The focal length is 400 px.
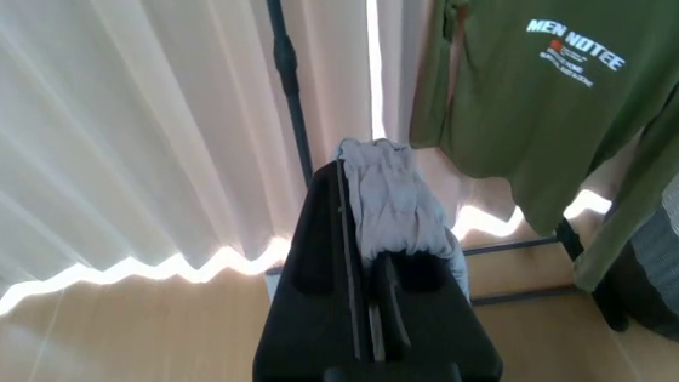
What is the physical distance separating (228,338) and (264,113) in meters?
0.731

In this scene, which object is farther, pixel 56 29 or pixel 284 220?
pixel 284 220

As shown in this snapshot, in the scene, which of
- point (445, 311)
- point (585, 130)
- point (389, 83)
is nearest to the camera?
point (445, 311)

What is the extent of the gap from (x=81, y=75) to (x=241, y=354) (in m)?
0.855

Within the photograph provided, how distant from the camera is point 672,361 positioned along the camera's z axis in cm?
101.5

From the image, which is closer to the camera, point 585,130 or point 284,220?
point 585,130

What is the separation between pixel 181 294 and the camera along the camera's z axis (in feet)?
4.309

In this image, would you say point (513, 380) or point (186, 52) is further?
point (513, 380)

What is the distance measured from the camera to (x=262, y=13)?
0.705 m

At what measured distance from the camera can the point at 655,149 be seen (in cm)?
59.5

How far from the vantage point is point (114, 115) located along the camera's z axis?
0.847 m

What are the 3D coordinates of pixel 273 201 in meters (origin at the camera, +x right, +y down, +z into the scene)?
(-0.198, 0.031, 1.158)

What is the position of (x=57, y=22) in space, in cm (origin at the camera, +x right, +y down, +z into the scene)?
(-50.2, -30.0, 67.5)

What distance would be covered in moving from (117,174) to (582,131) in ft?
3.266

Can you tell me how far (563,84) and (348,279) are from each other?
678 millimetres

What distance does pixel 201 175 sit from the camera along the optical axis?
3.330 ft

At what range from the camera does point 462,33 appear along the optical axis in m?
0.720

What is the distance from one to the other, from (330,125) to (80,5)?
0.554m

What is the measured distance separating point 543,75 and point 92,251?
1.327 meters

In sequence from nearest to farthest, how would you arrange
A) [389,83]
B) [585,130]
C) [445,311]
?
[445,311]
[585,130]
[389,83]

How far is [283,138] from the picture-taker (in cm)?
92.7

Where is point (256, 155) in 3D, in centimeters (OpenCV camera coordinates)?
(-21.8, -9.2, 101.6)

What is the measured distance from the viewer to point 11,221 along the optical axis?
3.492 ft
